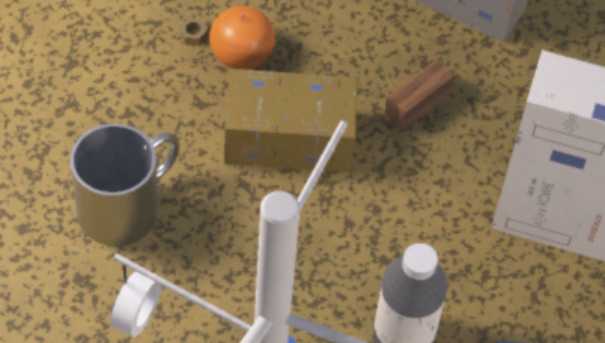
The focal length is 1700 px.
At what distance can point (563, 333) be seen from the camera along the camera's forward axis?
163.5 cm

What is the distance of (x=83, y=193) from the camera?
159.9cm

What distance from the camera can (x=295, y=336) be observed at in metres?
1.62

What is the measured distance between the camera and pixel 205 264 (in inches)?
65.24

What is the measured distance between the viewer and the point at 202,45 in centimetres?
180.0

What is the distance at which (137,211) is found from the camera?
5.320 feet

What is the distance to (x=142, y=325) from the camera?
1.38 metres
